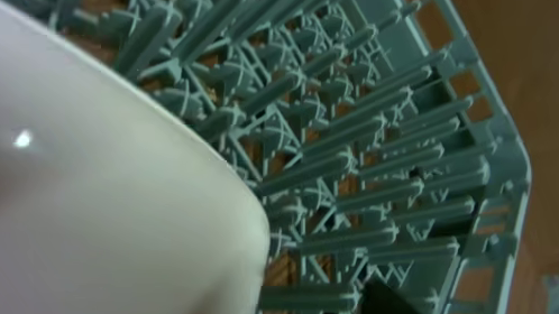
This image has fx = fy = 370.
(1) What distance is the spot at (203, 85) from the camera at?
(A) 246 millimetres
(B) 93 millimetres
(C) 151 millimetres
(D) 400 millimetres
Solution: (A) 246 millimetres
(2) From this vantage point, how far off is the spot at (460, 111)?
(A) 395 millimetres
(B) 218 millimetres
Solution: (A) 395 millimetres
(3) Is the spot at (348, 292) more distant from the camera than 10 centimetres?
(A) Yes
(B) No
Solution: (A) Yes
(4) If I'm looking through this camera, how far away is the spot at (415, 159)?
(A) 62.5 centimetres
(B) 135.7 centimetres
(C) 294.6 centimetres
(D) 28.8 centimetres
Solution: (D) 28.8 centimetres
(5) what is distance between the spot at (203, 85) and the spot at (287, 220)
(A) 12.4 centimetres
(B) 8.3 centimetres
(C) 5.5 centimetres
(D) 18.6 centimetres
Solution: (A) 12.4 centimetres
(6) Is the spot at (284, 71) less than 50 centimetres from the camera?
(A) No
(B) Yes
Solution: (B) Yes
